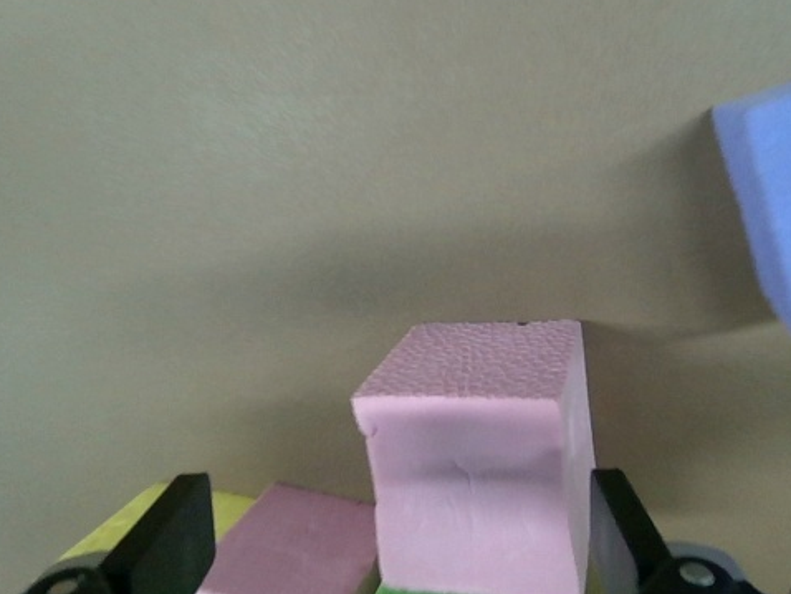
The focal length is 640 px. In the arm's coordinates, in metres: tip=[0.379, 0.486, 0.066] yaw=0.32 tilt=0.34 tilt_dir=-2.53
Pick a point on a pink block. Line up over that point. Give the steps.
Pink block: at (472, 412)
Where the gripper would land: (412, 465)
Gap right in the image ~ 0.016 m
Gap up in the image ~ 0.017 m
Image right, in the arm's axes = (cos(yaw), sin(yaw)) = (cos(0.32), sin(0.32)) = (0.949, 0.315)
Image up, in the arm's axes = (-sin(yaw), cos(yaw)) = (-0.315, 0.949)
Move = gap right * image right + gap up * image up = 0.016 * (0.949, 0.315) + 0.017 * (-0.315, 0.949) = (0.010, 0.021) m
Goal = tip + move = (0.379, 0.486) + (0.010, 0.021) = (0.389, 0.507) m
Length of the move = sqrt(0.010**2 + 0.021**2) = 0.023 m
Lined up before moving (within 0.02 m)? 0.023 >= 0.02, so no
